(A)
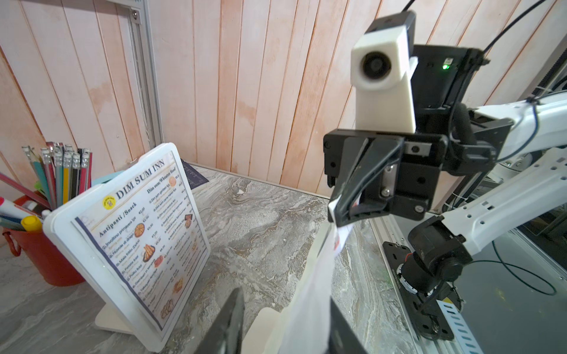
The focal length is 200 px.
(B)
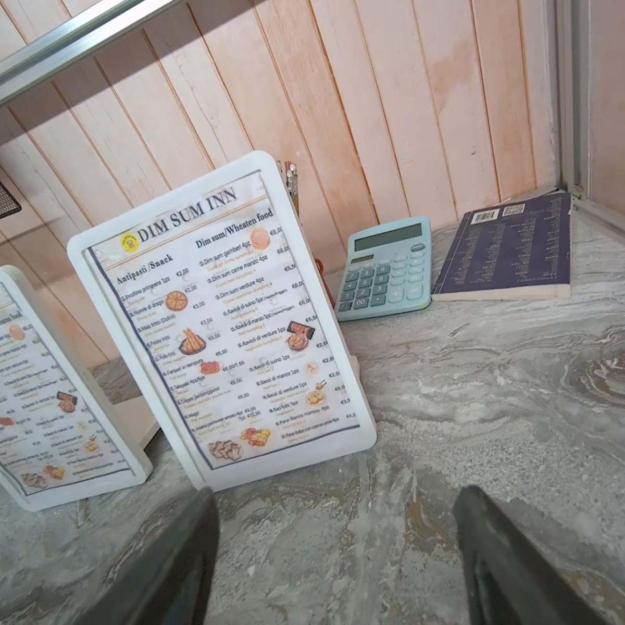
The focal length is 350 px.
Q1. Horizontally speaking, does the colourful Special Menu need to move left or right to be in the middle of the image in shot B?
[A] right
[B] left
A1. [A] right

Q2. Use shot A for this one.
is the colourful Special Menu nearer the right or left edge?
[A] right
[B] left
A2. [B] left

